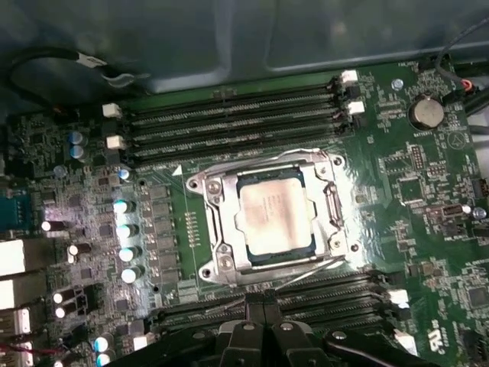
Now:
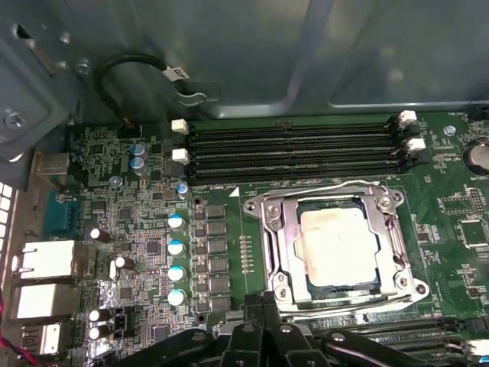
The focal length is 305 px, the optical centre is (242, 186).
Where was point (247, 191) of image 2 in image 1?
[190, 168]
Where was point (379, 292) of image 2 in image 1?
[314, 254]
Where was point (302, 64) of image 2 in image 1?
[225, 37]
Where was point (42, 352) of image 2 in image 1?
[17, 332]
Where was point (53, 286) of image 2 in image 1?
[11, 282]
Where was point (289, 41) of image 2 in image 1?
[201, 18]
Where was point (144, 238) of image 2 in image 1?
[95, 222]
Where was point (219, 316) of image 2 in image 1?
[172, 286]
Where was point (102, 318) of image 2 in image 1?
[67, 298]
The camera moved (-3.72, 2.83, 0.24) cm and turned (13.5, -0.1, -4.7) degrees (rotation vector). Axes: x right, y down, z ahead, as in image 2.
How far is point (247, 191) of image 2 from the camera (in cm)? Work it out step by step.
Match in image 1: (190, 168)
Lens distortion: small
Without the rotation = (190, 168) rotated by (-13.5, 0.1, 4.7) degrees = (189, 236)
Parallax in x = 189 − 247 = -58 px
Pixels from centre = 189 − 242 = -53 px
Depth = (focal length × move right − pixels from centre × move ahead) ÷ parallax = (305 × (-3.72) − (-53) × 0.24) ÷ (-58) = (-1134.6 − (-12.72)) ÷ (-58) = -1121.88 ÷ (-58) = 19.3 cm
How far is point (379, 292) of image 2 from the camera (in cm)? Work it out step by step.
Match in image 1: (314, 254)
Lens distortion: small
Without the rotation = (314, 254) rotated by (-13.5, 0.1, 4.7) degrees = (312, 342)
Parallax in x = 312 − 379 = -67 px
Pixels from centre = 312 − 242 = 70 px
Depth = (focal length × move right − pixels from centre × move ahead) ÷ parallax = (305 × (-3.72) − 70 × 0.24) ÷ (-67) = (-1134.6 − 16.8) ÷ (-67) = -1151.4 ÷ (-67) = 17.2 cm
